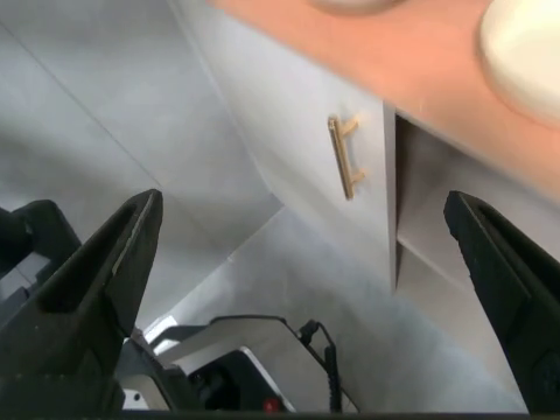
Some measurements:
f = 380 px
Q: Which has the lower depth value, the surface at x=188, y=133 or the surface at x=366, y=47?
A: the surface at x=366, y=47
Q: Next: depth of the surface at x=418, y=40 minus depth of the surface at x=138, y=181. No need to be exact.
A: -49 centimetres
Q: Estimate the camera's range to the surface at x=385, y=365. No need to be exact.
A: 88 centimetres
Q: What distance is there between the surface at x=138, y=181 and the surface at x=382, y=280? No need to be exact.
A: 63 centimetres
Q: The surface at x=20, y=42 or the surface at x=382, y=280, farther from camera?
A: the surface at x=382, y=280
